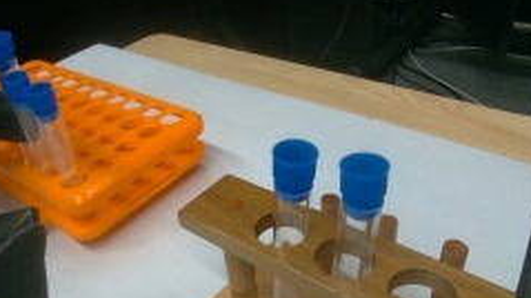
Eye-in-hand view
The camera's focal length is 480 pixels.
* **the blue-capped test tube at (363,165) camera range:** 159 millimetres
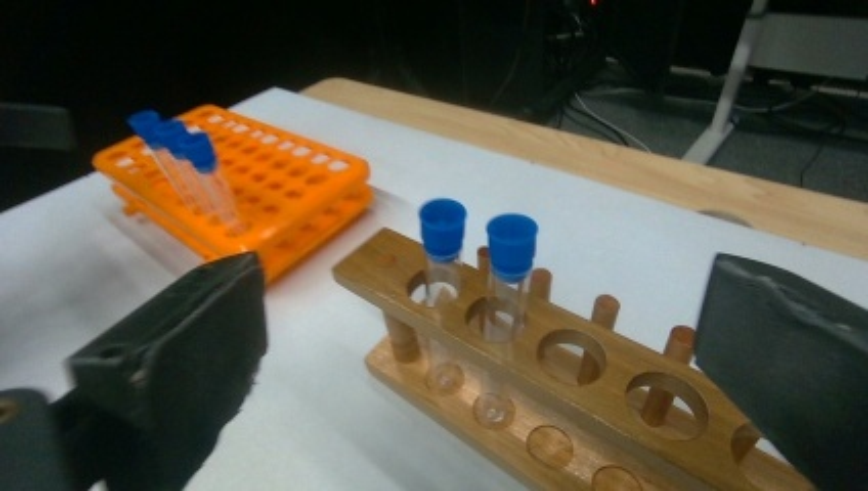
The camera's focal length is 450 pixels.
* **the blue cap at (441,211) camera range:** 155 millimetres
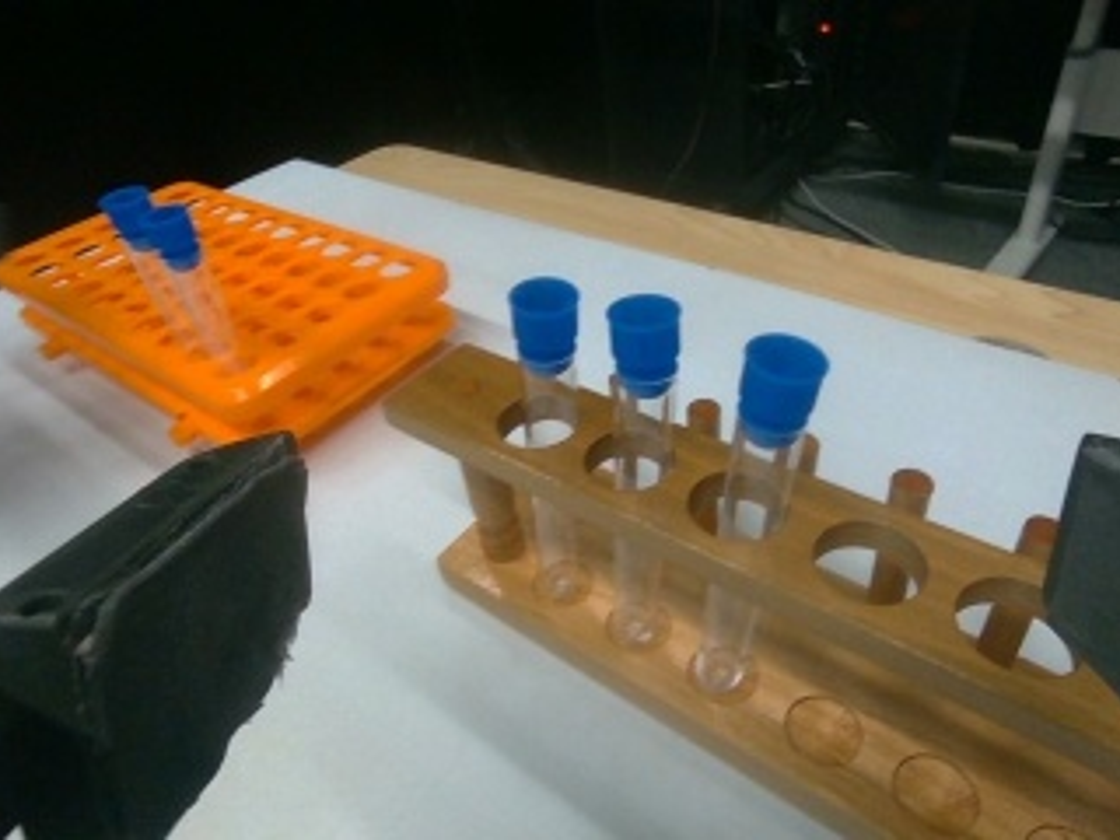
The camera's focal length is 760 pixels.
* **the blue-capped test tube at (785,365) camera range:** 150 millimetres
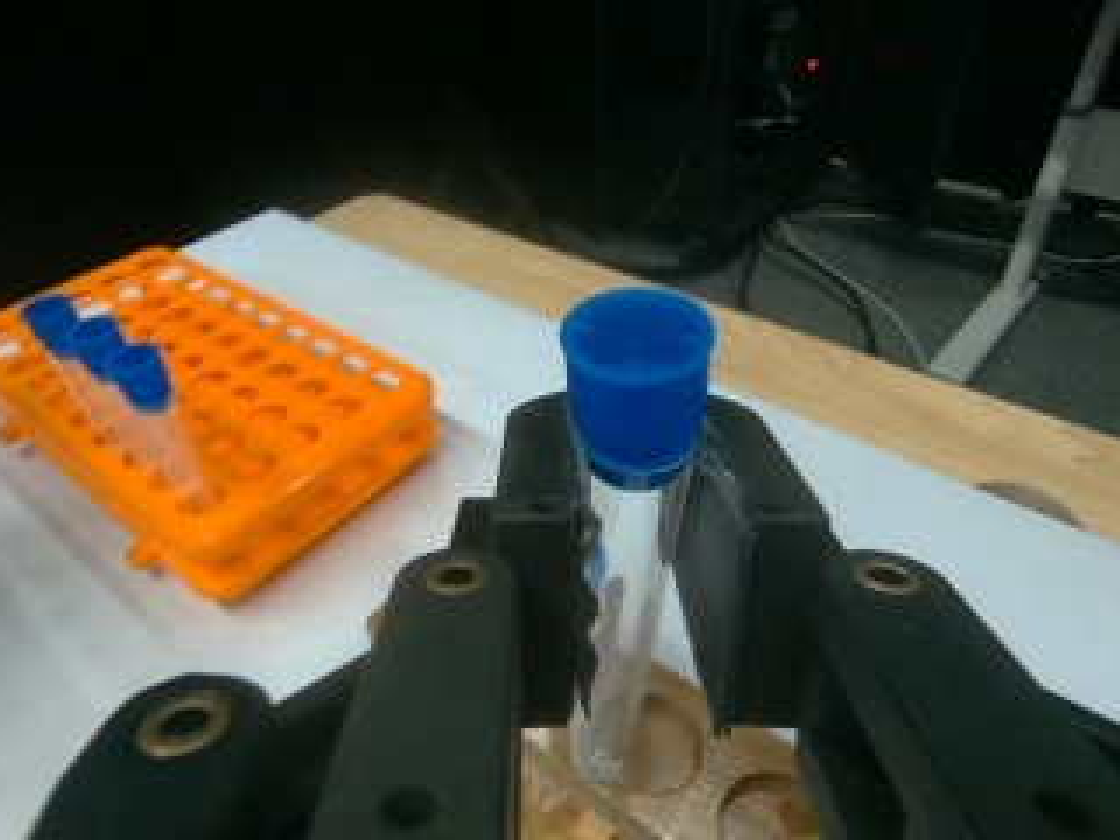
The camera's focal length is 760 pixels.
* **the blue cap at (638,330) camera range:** 71 millimetres
